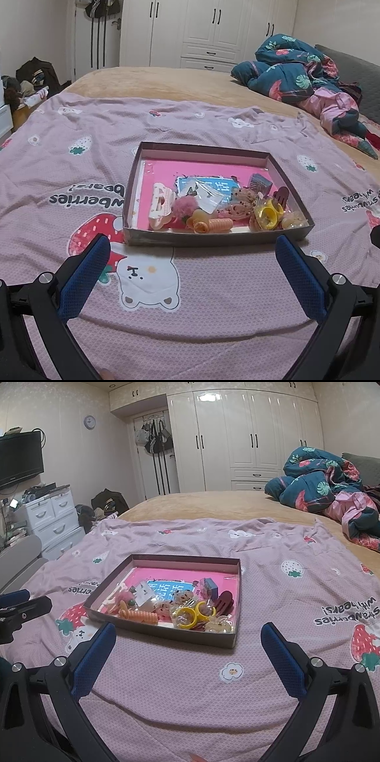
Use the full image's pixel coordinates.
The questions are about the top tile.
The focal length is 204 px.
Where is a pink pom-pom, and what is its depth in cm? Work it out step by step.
Position in the image: (184, 205)
Edge pixels: (171, 211), (198, 204)
Size in pixels = √((198 - 171)² + (211 - 204)²) = 28 px
Physical size ≈ 3.8 cm
Depth = focal length × physical size / size in pixels = 204 × 3.8 / 28 = 27.7 cm
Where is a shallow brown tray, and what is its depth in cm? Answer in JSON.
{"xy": [218, 238], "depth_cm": 26.5}
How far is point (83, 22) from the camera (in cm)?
205.1
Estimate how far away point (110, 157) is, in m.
0.395
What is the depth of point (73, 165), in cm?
36.3
